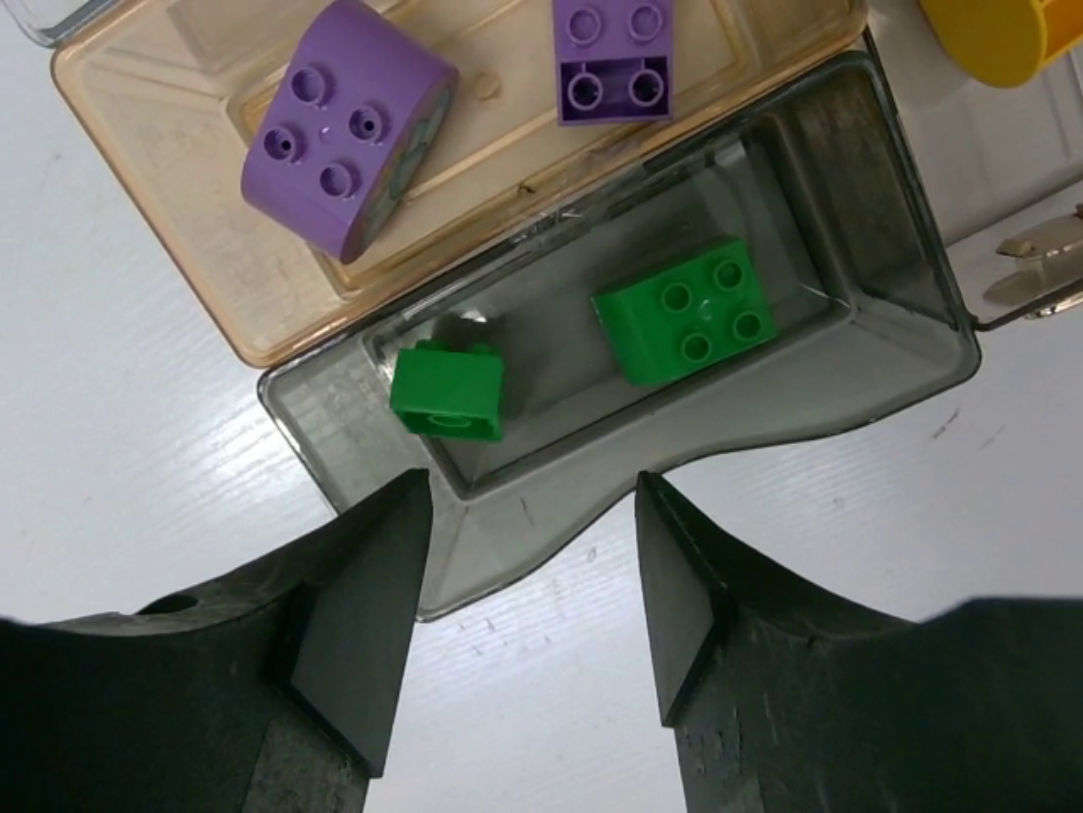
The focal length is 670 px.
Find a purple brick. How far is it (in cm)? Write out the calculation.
Location: (362, 100)
Endpoints: (277, 91), (415, 166)
Size in the image = √((415 − 277)² + (166 − 91)²) = 157 px
Real size ≈ 4.2 cm
Distance = focal length × real size ÷ size in the image = 670 × 4.2 ÷ 157 = 17.9 cm
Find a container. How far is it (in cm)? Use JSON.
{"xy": [166, 80], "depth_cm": 17.2}
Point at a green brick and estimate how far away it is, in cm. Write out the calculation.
Location: (701, 312)
Endpoints: (613, 347), (760, 288)
Size in the image = √((760 − 613)² + (347 − 288)²) = 158 px
Real size ≈ 4.6 cm
Distance = focal length × real size ÷ size in the image = 670 × 4.6 ÷ 158 = 19.5 cm
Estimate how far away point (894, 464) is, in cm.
23.2
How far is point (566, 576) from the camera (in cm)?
25.0
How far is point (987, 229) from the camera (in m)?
0.21
